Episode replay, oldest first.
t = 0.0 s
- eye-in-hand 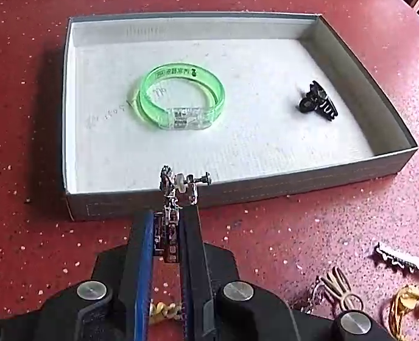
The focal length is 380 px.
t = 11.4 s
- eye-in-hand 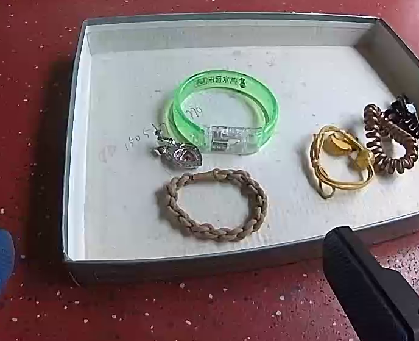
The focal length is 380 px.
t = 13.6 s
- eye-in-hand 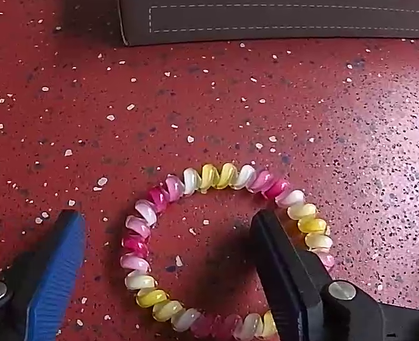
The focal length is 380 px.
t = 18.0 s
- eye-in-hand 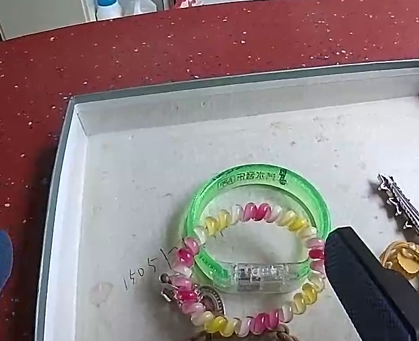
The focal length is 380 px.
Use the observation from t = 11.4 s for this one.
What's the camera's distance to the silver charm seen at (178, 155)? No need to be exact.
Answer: roughly 240 millimeters
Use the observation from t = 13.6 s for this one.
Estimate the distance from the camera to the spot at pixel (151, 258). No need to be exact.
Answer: roughly 126 millimeters
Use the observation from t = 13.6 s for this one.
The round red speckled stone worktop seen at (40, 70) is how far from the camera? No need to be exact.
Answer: roughly 156 millimeters
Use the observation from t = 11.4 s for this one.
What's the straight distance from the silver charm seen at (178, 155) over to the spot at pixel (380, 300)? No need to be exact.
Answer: roughly 176 millimeters
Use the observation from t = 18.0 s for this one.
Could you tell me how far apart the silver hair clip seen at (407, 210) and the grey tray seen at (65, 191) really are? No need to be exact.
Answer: roughly 196 millimeters
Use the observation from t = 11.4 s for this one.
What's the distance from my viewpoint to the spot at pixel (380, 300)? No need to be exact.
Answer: roughly 81 millimeters
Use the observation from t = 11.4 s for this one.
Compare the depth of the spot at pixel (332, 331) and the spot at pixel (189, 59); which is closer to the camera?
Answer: the spot at pixel (332, 331)
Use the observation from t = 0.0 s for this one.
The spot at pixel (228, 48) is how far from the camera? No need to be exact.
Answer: roughly 395 millimeters
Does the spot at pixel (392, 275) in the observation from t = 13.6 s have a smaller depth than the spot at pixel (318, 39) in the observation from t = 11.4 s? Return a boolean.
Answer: true
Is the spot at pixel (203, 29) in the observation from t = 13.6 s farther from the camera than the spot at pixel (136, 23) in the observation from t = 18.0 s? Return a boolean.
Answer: false
